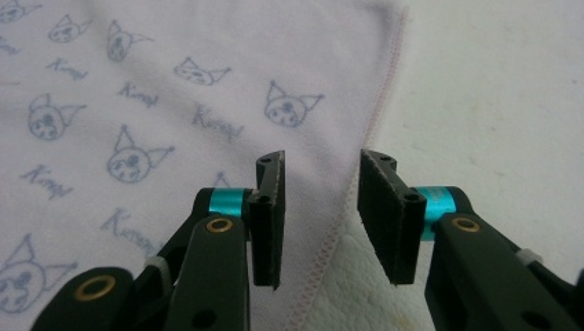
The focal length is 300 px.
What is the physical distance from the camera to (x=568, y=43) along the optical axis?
162 millimetres

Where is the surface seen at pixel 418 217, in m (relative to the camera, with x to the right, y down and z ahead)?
(0.030, 0.012, 0.070)

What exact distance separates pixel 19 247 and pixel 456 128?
195mm

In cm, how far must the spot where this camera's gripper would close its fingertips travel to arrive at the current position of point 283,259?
3.2

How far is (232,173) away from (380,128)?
72 mm

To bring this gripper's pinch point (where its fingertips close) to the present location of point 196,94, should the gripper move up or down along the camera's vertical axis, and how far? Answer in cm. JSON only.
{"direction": "up", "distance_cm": 4.4}

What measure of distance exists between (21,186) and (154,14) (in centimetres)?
12.8

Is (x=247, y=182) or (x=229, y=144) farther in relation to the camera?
(x=229, y=144)

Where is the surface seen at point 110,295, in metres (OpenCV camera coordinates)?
(-0.031, 0.023, 0.052)

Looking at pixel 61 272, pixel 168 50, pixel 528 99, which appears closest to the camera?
pixel 61 272

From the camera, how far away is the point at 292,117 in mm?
146

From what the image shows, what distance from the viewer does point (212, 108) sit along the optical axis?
15.2 cm

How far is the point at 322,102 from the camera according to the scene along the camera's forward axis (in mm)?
150

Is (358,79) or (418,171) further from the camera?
(358,79)

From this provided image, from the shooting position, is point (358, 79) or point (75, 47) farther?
point (75, 47)

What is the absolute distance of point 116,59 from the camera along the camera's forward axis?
17.5 centimetres

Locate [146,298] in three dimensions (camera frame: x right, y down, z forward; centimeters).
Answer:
(-2.9, 2.7, 5.9)

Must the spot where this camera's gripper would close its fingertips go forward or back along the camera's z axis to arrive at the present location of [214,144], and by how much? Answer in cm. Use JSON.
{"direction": "forward", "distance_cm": 2.9}

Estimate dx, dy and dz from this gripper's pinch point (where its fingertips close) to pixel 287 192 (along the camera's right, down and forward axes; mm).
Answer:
(-11, 5, 15)

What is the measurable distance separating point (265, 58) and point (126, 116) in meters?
0.080

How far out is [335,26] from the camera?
0.179m

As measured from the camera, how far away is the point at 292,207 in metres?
0.124

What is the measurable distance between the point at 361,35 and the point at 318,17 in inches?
1.19

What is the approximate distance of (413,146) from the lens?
0.135 meters

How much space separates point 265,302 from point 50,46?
20.3 cm

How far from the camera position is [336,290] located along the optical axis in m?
0.107

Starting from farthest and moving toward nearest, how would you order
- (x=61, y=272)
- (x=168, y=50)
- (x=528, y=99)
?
1. (x=168, y=50)
2. (x=528, y=99)
3. (x=61, y=272)
